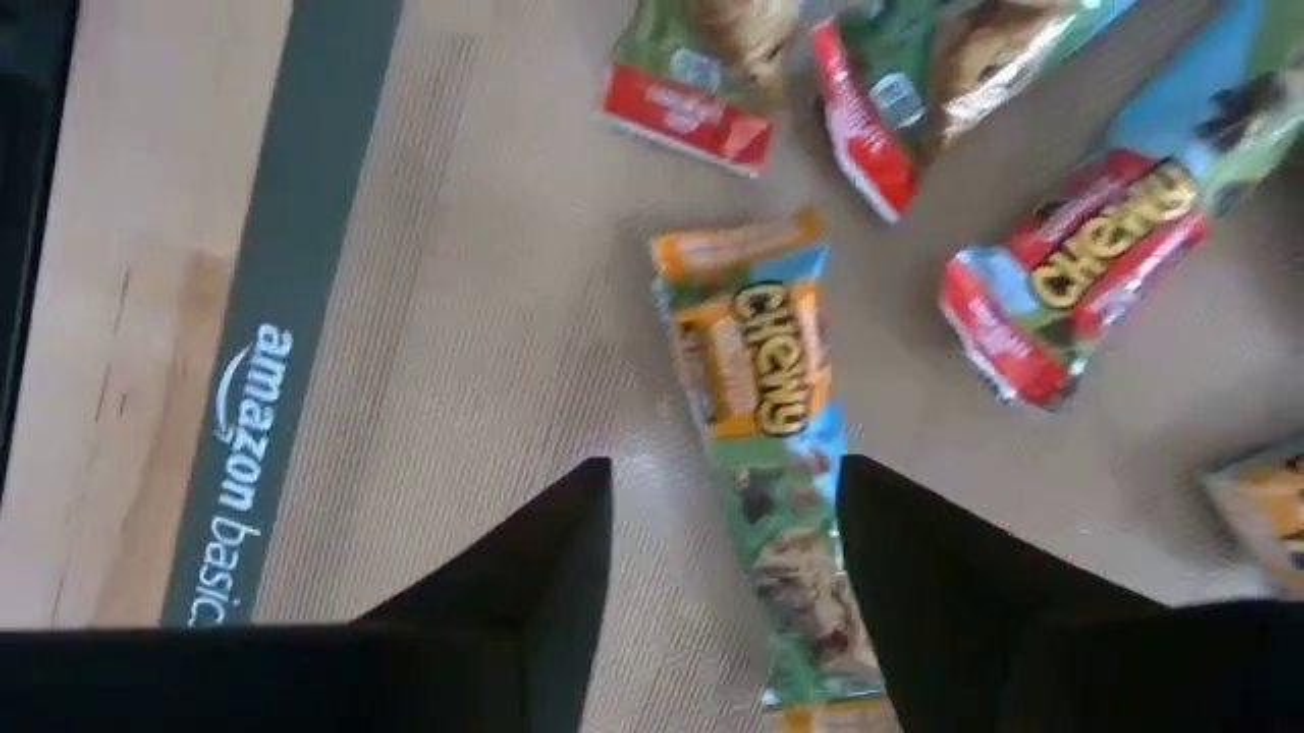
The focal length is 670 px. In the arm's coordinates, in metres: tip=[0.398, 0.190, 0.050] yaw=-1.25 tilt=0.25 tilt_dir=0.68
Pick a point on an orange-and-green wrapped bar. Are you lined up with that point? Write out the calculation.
Orange-and-green wrapped bar: at (765, 440)
Where the gripper would land: (723, 426)
Gap right in the image: about 0.010 m
Gap up in the image: about -0.002 m
Image right, in the arm's axes = (cos(yaw), sin(yaw)) = (cos(-1.25), sin(-1.25)) = (0.315, -0.949)
Image up, in the arm's axes = (-sin(yaw), cos(yaw)) = (0.949, 0.315)
Move = gap right * image right + gap up * image up = 0.010 * (0.315, -0.949) + (-0.002) * (0.949, 0.315) = (0.001, -0.010) m
Goal = tip + move = (0.398, 0.190) + (0.001, -0.010) = (0.399, 0.180) m
Length of the move = sqrt(0.001^2 + (-0.010)^2) = 0.010 m
Lined up (within 0.02 m)? 0.010 < 0.02, so yes
